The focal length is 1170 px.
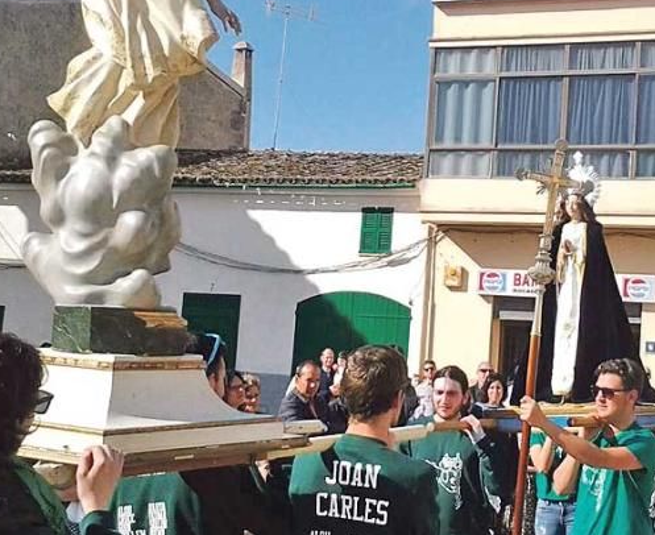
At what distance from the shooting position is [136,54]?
3496mm

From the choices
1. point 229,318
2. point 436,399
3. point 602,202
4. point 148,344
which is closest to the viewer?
point 148,344

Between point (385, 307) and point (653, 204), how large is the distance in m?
4.88

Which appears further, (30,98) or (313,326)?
(30,98)

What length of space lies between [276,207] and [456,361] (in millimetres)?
4332

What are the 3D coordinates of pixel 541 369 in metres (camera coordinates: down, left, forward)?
(0.71, -1.49, 8.11)

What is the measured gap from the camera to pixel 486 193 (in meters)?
18.5

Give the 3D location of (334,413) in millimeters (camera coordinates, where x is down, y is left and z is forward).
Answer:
(1258, -58, 10128)

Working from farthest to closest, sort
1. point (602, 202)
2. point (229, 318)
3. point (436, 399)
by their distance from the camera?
point (229, 318), point (602, 202), point (436, 399)

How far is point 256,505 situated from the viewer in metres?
3.63

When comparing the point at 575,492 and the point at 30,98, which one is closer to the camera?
the point at 575,492

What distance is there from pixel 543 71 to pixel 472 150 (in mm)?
1695

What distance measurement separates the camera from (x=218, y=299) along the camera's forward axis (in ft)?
68.7

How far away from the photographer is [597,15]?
18.3 m

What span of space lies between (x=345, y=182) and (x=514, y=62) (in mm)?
3556

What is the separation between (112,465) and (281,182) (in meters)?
18.1

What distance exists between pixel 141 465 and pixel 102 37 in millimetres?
1355

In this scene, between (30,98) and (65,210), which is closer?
(65,210)

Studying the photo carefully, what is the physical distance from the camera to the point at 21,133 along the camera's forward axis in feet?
79.3

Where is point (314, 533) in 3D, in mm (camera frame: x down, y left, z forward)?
(819, 40, 3631)

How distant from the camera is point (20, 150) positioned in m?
24.2

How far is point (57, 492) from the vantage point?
2.67m

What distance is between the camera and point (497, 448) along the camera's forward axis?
5.93 meters
